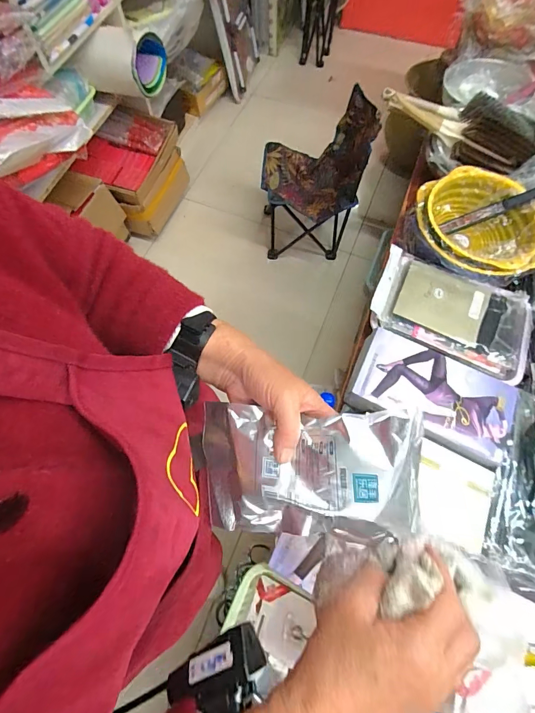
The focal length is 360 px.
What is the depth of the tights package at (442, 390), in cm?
68.4
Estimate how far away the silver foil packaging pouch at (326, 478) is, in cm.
30.9
